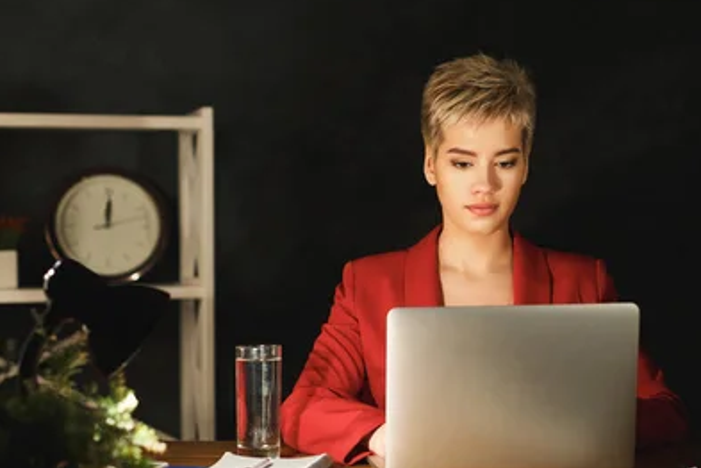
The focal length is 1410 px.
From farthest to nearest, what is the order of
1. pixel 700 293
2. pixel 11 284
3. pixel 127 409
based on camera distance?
pixel 700 293, pixel 11 284, pixel 127 409

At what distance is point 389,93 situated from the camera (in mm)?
3766

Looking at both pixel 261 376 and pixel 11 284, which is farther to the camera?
pixel 11 284

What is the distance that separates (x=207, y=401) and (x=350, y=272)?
2.68 ft

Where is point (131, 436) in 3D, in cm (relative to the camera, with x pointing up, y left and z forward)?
(-25, 27, 174)

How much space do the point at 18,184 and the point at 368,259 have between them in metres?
1.22

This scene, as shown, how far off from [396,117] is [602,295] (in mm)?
1219

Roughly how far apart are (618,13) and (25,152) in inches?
64.8

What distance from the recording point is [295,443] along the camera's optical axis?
2399 mm

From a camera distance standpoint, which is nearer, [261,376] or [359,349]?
[261,376]

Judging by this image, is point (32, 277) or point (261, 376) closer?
point (261, 376)

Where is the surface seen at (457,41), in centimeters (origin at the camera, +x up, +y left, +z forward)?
(52, -29, 380)

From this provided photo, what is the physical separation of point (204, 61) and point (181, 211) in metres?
0.41

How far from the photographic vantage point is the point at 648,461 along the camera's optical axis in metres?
2.22

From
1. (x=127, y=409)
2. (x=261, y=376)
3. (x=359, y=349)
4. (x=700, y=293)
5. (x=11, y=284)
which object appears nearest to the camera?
(x=127, y=409)

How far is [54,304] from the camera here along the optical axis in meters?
1.83

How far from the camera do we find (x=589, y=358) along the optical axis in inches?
78.3

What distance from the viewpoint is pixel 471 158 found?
260 cm

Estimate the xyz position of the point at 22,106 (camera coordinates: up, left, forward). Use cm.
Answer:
(32, 83, 359)

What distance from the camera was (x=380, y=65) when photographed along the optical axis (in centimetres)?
376

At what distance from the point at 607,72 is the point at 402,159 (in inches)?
24.9

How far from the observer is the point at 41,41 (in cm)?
361

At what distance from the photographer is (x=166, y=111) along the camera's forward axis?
12.0 ft
